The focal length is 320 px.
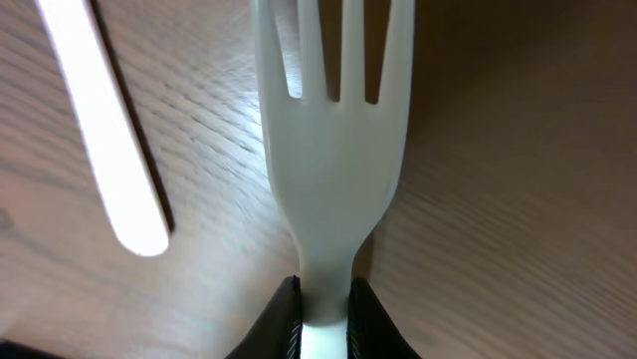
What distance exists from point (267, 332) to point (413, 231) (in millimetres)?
88

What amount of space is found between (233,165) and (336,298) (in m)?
0.063

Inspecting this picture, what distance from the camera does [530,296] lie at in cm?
15.1

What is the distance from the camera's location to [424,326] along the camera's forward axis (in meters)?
0.172

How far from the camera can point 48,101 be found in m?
0.117

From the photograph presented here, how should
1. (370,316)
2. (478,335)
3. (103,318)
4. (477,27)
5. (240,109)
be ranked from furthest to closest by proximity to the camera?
1. (103,318)
2. (478,335)
3. (240,109)
4. (477,27)
5. (370,316)

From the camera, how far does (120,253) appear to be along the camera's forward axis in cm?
16.3

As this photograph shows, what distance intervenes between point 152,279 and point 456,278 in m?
0.155

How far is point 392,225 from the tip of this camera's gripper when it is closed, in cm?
5.2

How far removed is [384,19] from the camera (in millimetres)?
86

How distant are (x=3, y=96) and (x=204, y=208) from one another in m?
0.082

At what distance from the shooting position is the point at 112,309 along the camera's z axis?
7.60 inches

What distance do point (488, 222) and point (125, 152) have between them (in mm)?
145

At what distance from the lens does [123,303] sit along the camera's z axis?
188 mm

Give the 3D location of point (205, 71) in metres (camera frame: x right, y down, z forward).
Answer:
(-0.038, -0.036, 0.105)

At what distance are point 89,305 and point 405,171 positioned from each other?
0.667ft

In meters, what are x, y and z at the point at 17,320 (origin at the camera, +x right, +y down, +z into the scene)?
(-0.202, 0.093, 0.213)

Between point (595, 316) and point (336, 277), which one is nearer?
point (336, 277)

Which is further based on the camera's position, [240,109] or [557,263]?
[557,263]

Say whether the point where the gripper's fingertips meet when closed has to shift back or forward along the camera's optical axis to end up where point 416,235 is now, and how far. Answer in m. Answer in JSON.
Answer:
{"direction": "forward", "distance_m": 0.041}

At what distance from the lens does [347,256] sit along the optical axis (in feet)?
0.281

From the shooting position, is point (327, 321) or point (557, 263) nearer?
point (327, 321)

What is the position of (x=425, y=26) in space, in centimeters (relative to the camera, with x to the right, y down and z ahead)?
(3.0, -4.4, 9.1)

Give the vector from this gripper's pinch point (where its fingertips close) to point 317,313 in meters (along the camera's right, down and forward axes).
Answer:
(0.000, 0.008, 0.005)

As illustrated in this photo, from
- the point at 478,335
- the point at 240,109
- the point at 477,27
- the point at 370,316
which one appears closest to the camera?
the point at 370,316

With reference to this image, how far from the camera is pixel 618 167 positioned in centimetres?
10.9

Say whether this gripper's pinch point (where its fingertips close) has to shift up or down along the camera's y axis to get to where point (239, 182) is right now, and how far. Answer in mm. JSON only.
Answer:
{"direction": "up", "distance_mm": 33}
